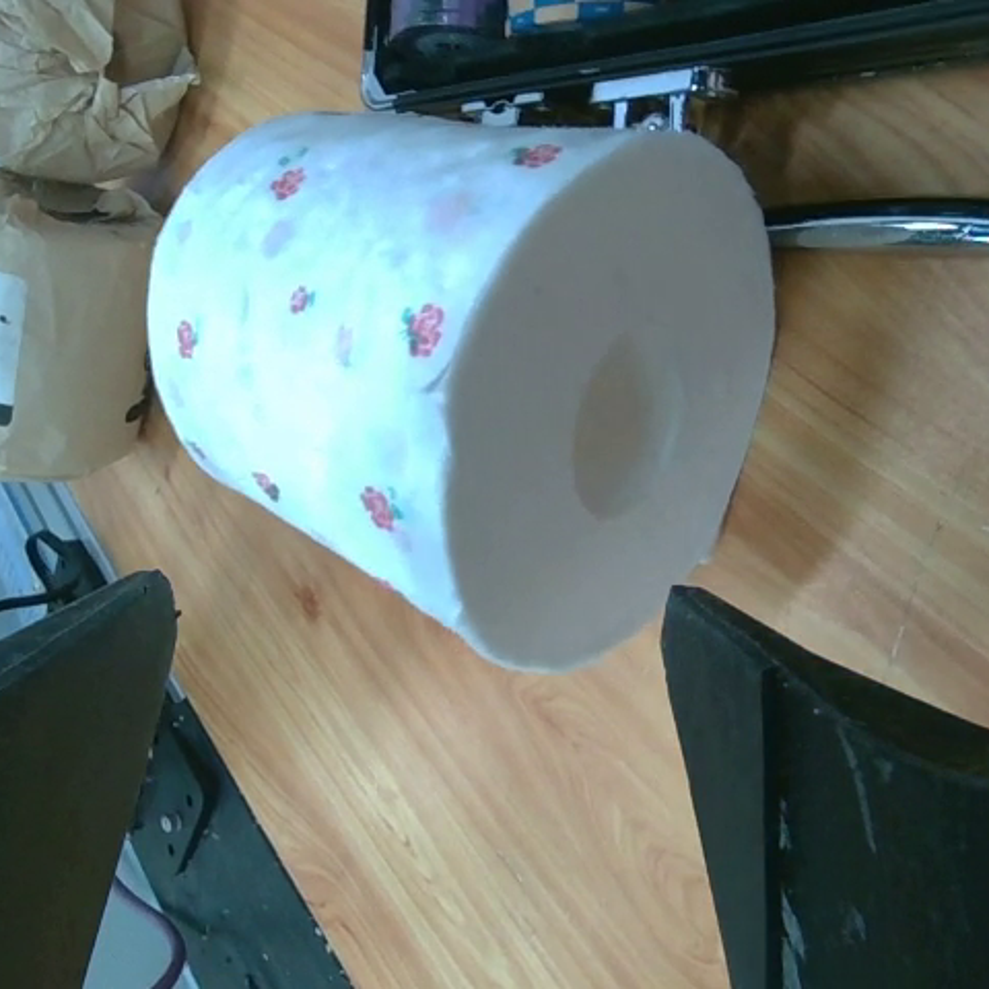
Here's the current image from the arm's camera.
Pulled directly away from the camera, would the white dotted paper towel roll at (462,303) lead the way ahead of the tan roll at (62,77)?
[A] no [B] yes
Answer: [A] no
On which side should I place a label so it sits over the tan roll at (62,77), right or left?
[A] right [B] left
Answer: [B] left
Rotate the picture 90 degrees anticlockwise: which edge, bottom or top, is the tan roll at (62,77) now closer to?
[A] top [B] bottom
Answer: [B] bottom
